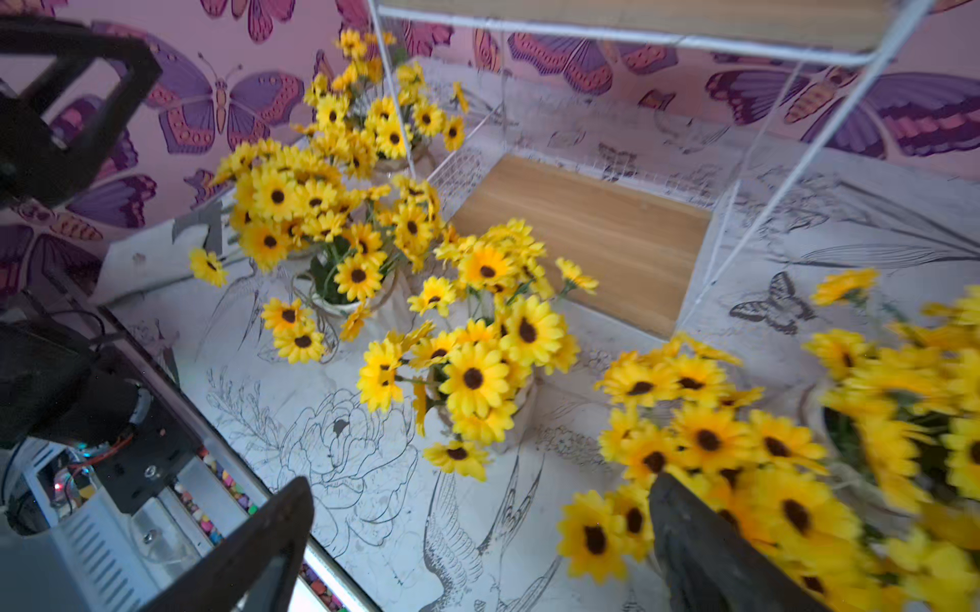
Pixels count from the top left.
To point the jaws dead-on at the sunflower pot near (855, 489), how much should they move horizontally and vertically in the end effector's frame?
right 8.9 in, down 4.0 in
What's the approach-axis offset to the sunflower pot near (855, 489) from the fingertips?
roughly 3.1 in
